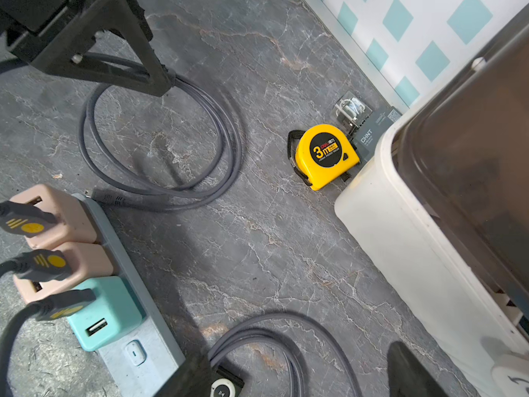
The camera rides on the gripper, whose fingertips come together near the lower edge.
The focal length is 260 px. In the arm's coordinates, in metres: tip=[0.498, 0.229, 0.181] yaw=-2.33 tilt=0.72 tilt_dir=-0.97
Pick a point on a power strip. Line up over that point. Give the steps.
Power strip: pixel (137, 352)
Going straight down, the gripper lands at: (265, 321)
Offset right in the image ≈ -0.102 m
Offset up in the image ≈ -0.020 m
Image right, in the arm's axes = (cos(yaw), sin(yaw)) = (cos(-2.33), sin(-2.33)) = (-0.688, -0.725)
Image up, in the arm's axes = (-sin(yaw), cos(yaw)) = (0.725, -0.688)
Move = offset right · image right + offset up · image up = -0.102 · (-0.688, -0.725) + (-0.020) · (0.725, -0.688) = (0.056, 0.088) m
New position = tip + move = (0.498, 0.229) + (0.056, 0.088) = (0.554, 0.317) m
Distance to move = √(0.056² + 0.088²) = 0.104 m
Lined up to begin with (within 0.02 m)? 0.104 ≥ 0.02, so no
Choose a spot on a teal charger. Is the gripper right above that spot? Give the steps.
Teal charger: pixel (106, 312)
Going straight down, the gripper lands at: (265, 321)
Offset right in the image ≈ -0.109 m
Offset up in the image ≈ 0.012 m
Image right, in the arm's axes = (cos(yaw), sin(yaw)) = (cos(-2.33), sin(-2.33)) = (-0.688, -0.725)
Image up, in the arm's axes = (-sin(yaw), cos(yaw)) = (0.725, -0.688)
Move = offset right · image right + offset up · image up = -0.109 · (-0.688, -0.725) + 0.012 · (0.725, -0.688) = (0.084, 0.071) m
New position = tip + move = (0.498, 0.229) + (0.084, 0.071) = (0.582, 0.300) m
Distance to move = √(0.084² + 0.071²) = 0.110 m
Lined up (within 0.02 m)? 0.110 ≥ 0.02, so no
